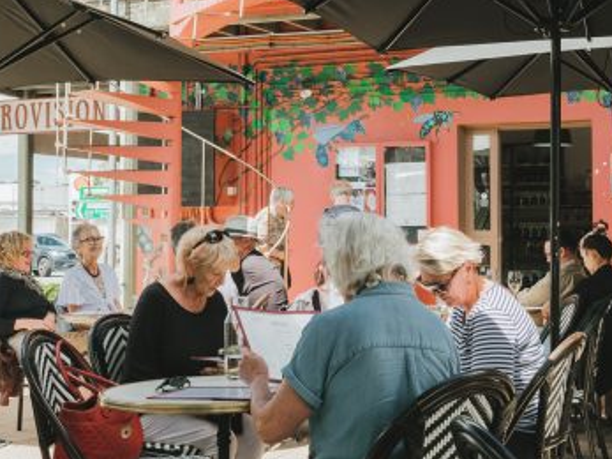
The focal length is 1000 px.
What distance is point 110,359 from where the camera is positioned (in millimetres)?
4675

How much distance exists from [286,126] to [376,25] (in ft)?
20.9

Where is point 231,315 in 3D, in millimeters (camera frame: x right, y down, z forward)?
(-261, 303, 3583)

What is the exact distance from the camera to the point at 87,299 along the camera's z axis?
24.0 ft

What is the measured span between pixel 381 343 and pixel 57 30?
4.15m

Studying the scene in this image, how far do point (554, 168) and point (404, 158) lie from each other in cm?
648

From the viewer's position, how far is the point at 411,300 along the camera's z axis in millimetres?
2840

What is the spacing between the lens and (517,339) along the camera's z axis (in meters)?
3.76

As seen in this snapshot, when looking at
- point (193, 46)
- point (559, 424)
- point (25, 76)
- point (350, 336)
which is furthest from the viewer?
point (193, 46)

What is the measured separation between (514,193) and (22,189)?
24.8 feet

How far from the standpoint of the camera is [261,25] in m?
10.4

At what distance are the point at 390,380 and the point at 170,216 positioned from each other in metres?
9.07

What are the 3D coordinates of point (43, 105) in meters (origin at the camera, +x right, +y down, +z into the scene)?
(-2.90, -1.38, 11.25)

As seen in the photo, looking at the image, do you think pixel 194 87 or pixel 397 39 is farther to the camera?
pixel 194 87

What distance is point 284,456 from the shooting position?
608 cm

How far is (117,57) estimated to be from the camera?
6.78 meters

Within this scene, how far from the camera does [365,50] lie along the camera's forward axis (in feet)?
35.8

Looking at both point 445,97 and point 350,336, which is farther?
point 445,97

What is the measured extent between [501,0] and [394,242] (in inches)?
79.1

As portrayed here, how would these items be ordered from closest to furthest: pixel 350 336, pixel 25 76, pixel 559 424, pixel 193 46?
pixel 350 336
pixel 559 424
pixel 25 76
pixel 193 46

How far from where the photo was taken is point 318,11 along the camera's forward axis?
16.4ft

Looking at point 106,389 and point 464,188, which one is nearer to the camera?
point 106,389

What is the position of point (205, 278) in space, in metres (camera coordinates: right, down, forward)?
(-0.42, 0.20, 4.24)
